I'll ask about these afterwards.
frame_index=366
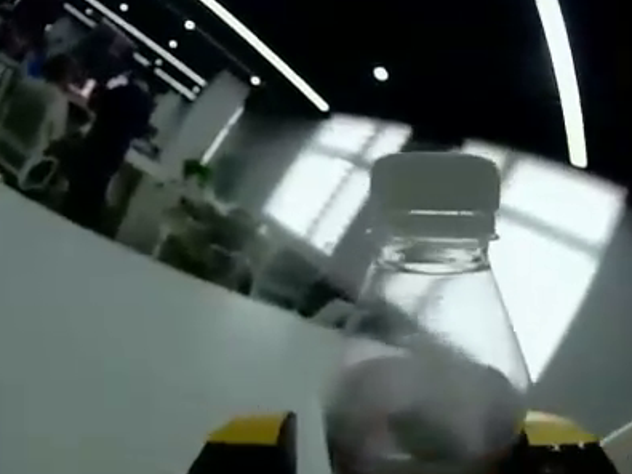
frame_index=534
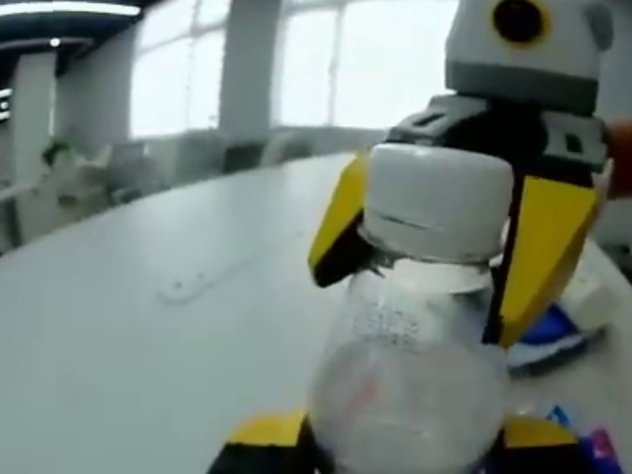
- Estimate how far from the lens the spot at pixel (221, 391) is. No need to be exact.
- 0.2 m
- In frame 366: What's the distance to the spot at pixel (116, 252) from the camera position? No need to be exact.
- 0.9 m
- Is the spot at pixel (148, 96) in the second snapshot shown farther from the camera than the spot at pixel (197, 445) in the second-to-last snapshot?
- Yes
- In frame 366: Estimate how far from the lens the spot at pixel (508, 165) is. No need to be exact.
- 2.7 m
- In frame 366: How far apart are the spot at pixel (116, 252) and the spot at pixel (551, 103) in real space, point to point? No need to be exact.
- 3.3 m
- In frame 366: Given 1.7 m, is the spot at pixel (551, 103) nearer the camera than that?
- No
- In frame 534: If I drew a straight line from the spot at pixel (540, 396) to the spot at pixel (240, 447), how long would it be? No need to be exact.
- 0.2 m
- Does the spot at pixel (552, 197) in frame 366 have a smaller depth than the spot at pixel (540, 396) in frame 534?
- No
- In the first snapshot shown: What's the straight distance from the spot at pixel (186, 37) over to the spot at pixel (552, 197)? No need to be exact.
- 6.0 m
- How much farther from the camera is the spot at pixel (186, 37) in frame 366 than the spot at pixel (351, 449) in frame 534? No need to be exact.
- 4.9 m
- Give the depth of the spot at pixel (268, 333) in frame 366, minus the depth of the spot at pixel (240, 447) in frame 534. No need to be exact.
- 1.0 m
